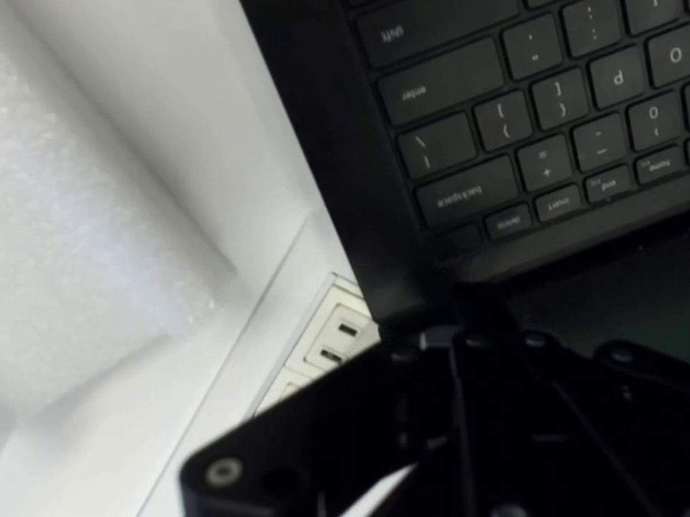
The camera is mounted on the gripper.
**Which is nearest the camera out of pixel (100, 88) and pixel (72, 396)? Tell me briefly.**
Pixel (100, 88), by the look of it.

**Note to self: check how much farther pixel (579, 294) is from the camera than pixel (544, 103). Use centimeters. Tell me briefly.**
Roughly 2.5 cm farther from the camera.

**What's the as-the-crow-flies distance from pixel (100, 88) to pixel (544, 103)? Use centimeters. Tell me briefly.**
Around 13.8 cm.

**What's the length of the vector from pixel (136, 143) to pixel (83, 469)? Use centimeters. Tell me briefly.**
About 13.4 cm apart.

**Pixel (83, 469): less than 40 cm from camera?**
yes

